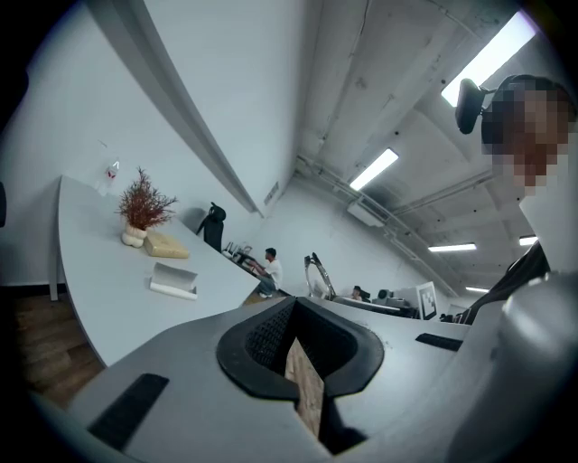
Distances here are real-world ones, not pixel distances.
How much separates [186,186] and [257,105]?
1002 mm

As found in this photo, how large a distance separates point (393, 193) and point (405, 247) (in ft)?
5.341

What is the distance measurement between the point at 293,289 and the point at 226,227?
91.11 inches

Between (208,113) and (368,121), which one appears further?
(368,121)

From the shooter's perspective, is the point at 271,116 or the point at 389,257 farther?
the point at 389,257

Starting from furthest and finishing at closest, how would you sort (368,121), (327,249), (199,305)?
1. (327,249)
2. (368,121)
3. (199,305)

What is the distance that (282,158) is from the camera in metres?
2.346

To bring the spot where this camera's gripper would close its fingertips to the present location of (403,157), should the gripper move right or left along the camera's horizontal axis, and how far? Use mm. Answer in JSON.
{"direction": "right", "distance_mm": 1951}

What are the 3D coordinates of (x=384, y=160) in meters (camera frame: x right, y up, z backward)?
(1.298, 0.980, -1.586)

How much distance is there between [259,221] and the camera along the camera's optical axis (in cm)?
345.6

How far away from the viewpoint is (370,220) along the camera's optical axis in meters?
3.316

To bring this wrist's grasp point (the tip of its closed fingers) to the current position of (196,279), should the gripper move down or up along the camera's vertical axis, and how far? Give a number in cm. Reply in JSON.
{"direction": "down", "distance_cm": 16.3}

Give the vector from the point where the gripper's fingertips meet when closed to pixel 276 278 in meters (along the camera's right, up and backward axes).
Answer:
(-0.312, -0.940, -2.579)

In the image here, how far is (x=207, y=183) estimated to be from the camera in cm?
126.6

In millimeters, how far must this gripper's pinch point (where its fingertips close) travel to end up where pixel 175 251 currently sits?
684

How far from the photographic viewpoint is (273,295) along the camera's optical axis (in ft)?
9.650

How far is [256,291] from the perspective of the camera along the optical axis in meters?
2.611

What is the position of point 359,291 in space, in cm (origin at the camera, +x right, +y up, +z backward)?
(178.6, -161.1, -320.1)

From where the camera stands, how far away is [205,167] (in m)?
1.120

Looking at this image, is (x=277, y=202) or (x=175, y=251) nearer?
(x=175, y=251)

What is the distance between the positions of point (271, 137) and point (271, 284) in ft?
8.217

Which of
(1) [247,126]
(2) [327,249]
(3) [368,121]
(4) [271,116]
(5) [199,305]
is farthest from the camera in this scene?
(2) [327,249]

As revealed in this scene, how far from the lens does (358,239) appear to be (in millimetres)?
3679

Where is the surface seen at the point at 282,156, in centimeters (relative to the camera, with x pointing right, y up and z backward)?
(-17.1, 132.5, -229.4)

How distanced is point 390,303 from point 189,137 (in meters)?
1.376

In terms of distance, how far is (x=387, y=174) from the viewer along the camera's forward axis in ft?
7.827

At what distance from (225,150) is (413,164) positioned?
2.881 m
